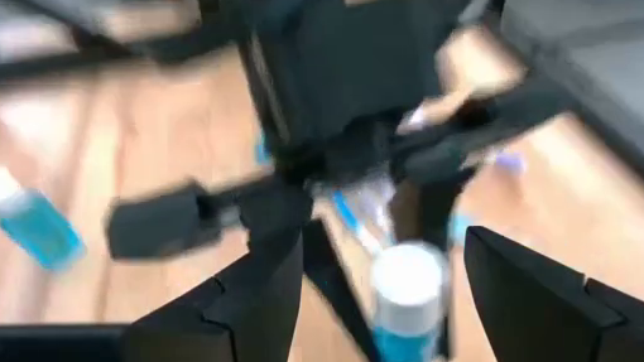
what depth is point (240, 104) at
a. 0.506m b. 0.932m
a
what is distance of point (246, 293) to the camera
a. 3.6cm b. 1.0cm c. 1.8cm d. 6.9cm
d
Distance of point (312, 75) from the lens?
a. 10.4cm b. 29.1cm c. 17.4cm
a
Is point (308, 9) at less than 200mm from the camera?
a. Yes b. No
a
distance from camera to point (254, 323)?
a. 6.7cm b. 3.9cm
a
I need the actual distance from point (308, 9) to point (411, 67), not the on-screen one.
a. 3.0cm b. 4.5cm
a
